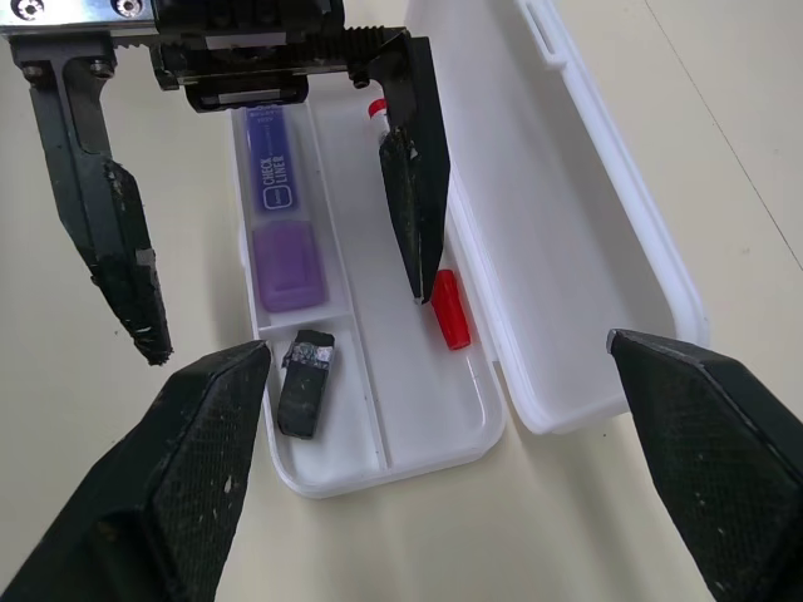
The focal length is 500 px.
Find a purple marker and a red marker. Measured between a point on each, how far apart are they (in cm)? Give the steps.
Purple marker: pixel (291, 282), depth: about 19.6 cm
Red marker: pixel (447, 306), depth: about 21.1 cm
Gap in the image plane: about 6.4 cm
Depth gap = 21.1 - 19.6 = 1.5 cm
Distance = sqrt(gap in the image plane^2 + depth gap^2) = sqrt(6.4^2 + 1.5^2) = 6.6 cm
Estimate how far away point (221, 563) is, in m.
0.073
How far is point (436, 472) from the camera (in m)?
0.195
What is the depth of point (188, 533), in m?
0.063
